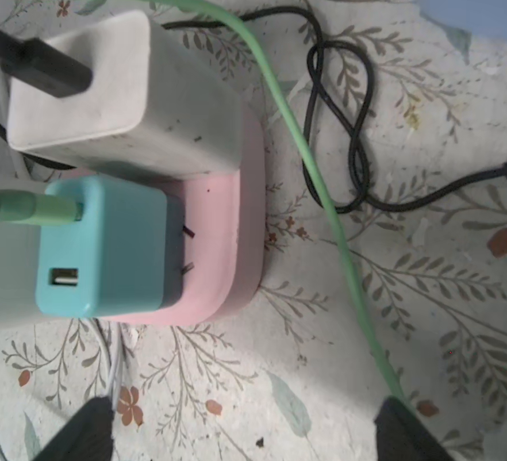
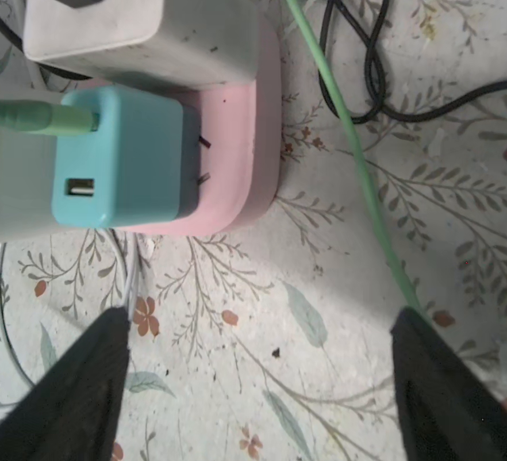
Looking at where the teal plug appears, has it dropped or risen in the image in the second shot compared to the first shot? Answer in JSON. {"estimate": "risen"}
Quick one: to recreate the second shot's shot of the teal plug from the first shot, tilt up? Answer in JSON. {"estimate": "no"}
